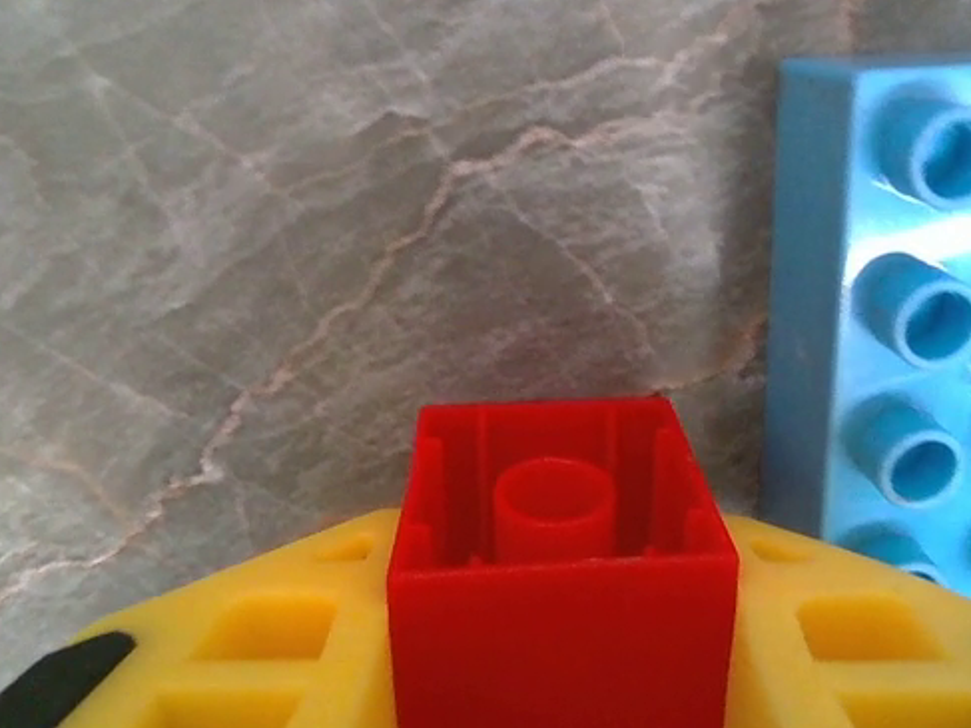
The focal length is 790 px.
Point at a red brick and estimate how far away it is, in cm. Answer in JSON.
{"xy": [561, 563], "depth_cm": 6.6}
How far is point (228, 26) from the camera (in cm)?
8.2
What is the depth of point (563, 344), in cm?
9.7
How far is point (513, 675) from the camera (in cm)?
6.8
